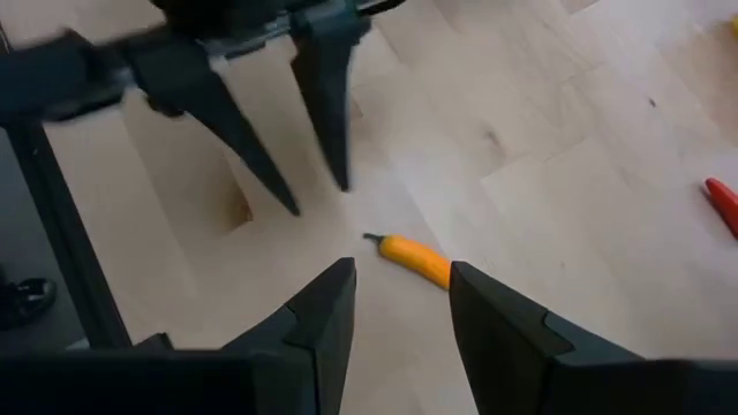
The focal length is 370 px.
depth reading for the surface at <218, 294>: 9 in
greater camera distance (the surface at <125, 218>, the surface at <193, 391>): the surface at <125, 218>
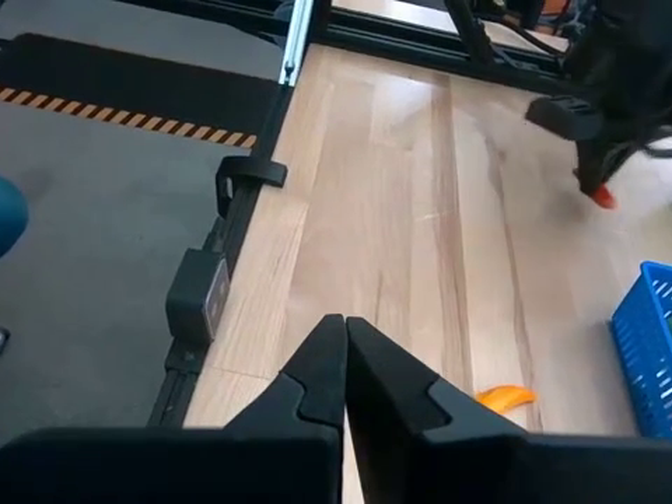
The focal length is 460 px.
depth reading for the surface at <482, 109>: 22 in
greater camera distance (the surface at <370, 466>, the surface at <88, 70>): the surface at <88, 70>
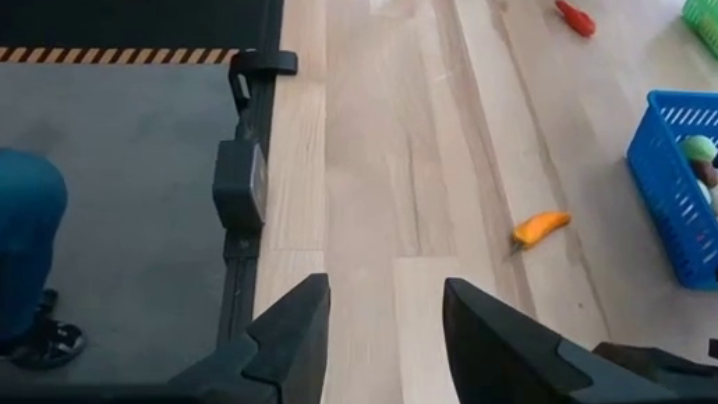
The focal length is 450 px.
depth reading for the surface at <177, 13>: 70 in
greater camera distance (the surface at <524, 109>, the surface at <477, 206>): the surface at <524, 109>
